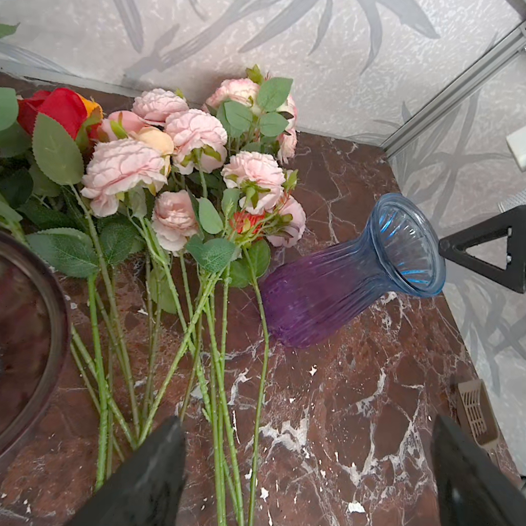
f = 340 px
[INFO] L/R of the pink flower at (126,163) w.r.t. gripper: left
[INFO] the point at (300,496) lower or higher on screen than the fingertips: lower
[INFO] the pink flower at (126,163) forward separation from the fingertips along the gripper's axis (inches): 9.3
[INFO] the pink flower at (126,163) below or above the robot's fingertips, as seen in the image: above
